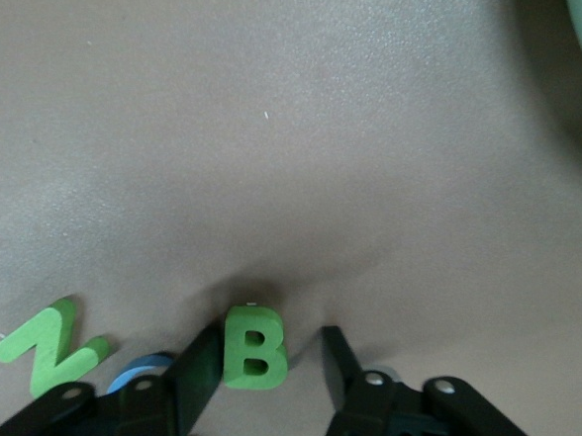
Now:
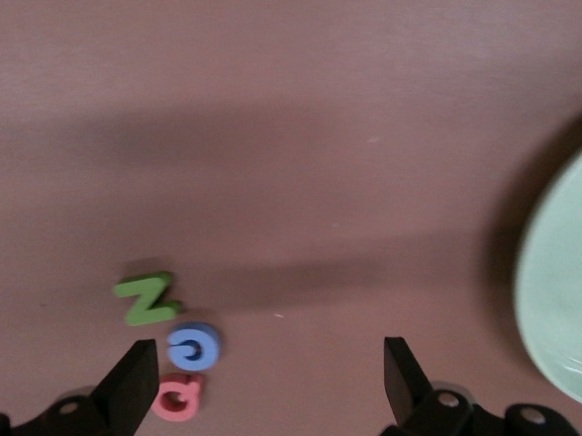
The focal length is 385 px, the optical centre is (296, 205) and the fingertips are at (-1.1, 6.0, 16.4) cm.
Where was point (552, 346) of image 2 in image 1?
out of view
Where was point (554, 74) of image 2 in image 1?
out of view
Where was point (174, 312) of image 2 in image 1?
[98, 354]
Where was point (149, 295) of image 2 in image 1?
[49, 342]
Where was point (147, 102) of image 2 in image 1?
out of view
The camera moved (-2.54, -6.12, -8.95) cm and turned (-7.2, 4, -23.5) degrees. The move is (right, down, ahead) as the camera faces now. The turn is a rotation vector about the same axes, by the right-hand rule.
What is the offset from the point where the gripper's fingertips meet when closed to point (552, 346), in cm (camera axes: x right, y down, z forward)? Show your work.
Same point in image 1: out of view, so can't triangulate
Depth ≈ 22.7 cm
Right of the camera ≈ 15.4 cm
Down from the camera ≈ 8.5 cm
Offset = (right, down, depth) - fingertips = (15.4, 8.5, 22.7) - (-1.1, 6.0, 16.4) = (16.5, 2.5, 6.3) cm
Between the fingers? no
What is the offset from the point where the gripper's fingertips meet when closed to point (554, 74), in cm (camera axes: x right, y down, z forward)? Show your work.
Same point in image 1: out of view, so can't triangulate
Depth ≈ 19.6 cm
Right of the camera ≈ 13.4 cm
Down from the camera ≈ -6.8 cm
Offset = (right, down, depth) - fingertips = (13.4, -6.8, 19.6) - (-1.1, 6.0, 16.4) = (14.5, -12.8, 3.2) cm
Between the fingers? no
